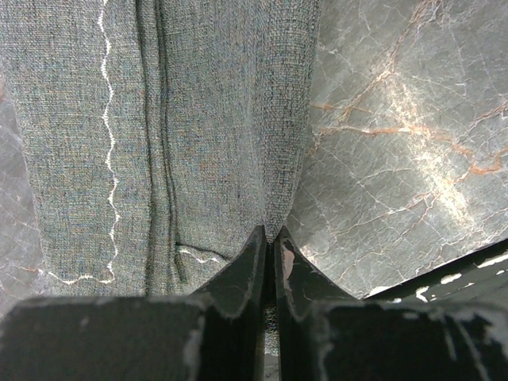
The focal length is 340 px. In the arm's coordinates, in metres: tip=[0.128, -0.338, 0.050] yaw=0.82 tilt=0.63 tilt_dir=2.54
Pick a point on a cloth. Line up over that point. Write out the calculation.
Cloth: at (159, 86)
Going straight down, the gripper lands at: (279, 207)
Error right in the image ≈ -0.059 m
Error up in the image ≈ 0.063 m
Image right, in the arm's axes = (cos(yaw), sin(yaw)) = (cos(0.82), sin(0.82)) = (0.682, 0.731)
Image up, in the arm's axes = (-sin(yaw), cos(yaw)) = (-0.731, 0.682)
Move = error right * image right + error up * image up = -0.059 * (0.682, 0.731) + 0.063 * (-0.731, 0.682) = (-0.086, 0.000) m
Target = tip + move = (0.128, -0.338) + (-0.086, 0.000) = (0.042, -0.338) m
Length of the move = sqrt((-0.086)^2 + 0.000^2) = 0.086 m
Already lined up (within 0.02 m)? 0.086 >= 0.02, so no
